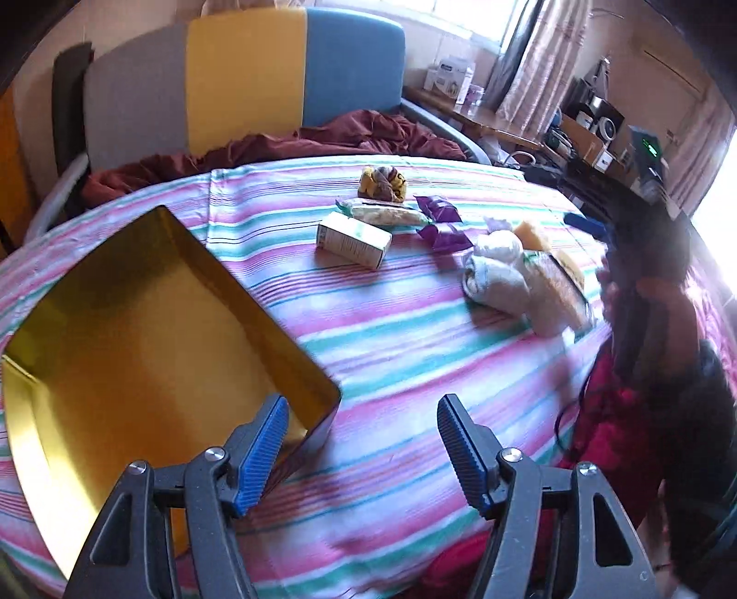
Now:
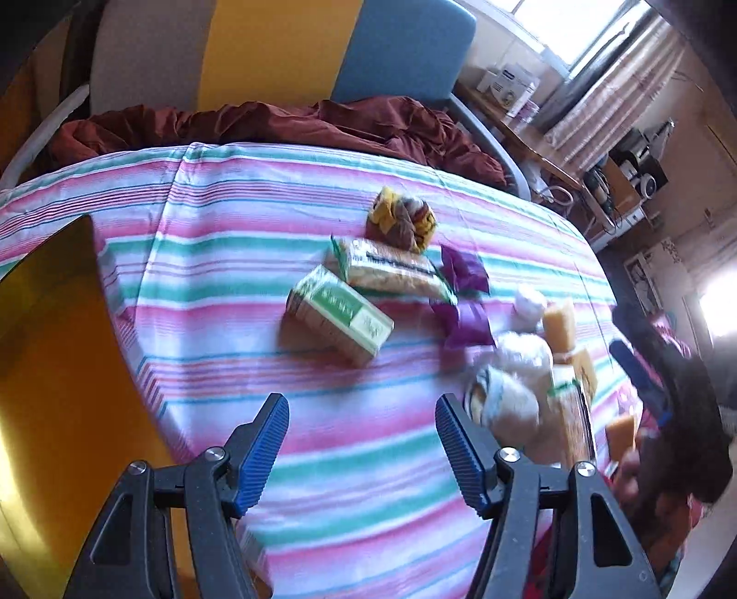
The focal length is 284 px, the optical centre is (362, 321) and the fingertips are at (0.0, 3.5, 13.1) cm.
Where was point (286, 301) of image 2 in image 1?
[316, 236]
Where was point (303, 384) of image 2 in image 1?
[339, 283]
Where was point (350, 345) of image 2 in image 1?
[365, 252]
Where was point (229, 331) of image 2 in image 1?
[279, 263]
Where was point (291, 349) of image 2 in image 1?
[325, 267]
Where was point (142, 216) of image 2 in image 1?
[193, 216]
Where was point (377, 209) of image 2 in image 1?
[362, 181]
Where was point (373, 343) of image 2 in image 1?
[380, 245]
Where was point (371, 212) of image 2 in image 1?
[359, 186]
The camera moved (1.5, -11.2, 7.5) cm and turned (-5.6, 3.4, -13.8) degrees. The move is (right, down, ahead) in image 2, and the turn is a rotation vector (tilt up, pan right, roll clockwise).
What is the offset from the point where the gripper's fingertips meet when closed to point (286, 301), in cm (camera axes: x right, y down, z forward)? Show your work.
Match in image 1: (316, 236)
Lens distortion: small
Corrected for the turn = (316, 236) rotated by (5.6, -3.4, 13.8) degrees = (323, 193)
Parallax in y = 193 - 301 = -108 px
Pixels from centre = 193 - 321 = -128 px
Depth = (focal length * move down - pixels from centre * move ahead) / parallax = (284 * (-11.2) - (-128) * 7.5) / (-108) = (-3180.8 - (-960)) / (-108) = -2220.8 / (-108) = 20.6 cm
Right of the camera: about -5.7 cm
Down from the camera: about -1.5 cm
Offset = (right, down, depth) - fingertips = (-5.7, -1.5, 20.6) - (0.0, 3.5, 13.1) = (-5.7, -5.0, 7.5) cm
Between the fingers? no
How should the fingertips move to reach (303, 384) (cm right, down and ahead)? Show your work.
Match in image 1: (339, 283)
Lens distortion: small
Corrected for the turn = (339, 283) rotated by (5.6, -3.4, 13.8) degrees = (335, 248)
Parallax in y = 248 - 384 = -136 px
Pixels from centre = 248 - 321 = -73 px
Depth = (focal length * move down - pixels from centre * move ahead) / parallax = (284 * (-11.2) - (-73) * 7.5) / (-136) = (-3180.8 - (-547.5)) / (-136) = -2633.3 / (-136) = 19.4 cm
Right of the camera: about -4.2 cm
Down from the camera: about 4.5 cm
Offset = (right, down, depth) - fingertips = (-4.2, 4.5, 19.4) - (0.0, 3.5, 13.1) = (-4.2, 1.0, 6.3) cm
Between the fingers? no
